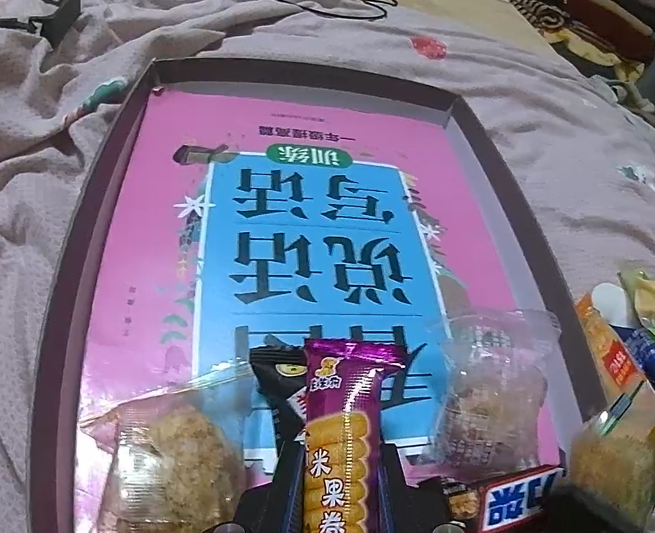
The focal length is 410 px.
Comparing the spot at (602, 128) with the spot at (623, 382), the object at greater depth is the spot at (602, 128).
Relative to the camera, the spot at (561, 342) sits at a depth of 7 inches.
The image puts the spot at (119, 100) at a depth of 9 inches.
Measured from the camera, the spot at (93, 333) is 6 inches away.
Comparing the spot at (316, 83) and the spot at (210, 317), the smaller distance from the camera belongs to the spot at (210, 317).
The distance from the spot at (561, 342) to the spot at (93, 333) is 9 inches.
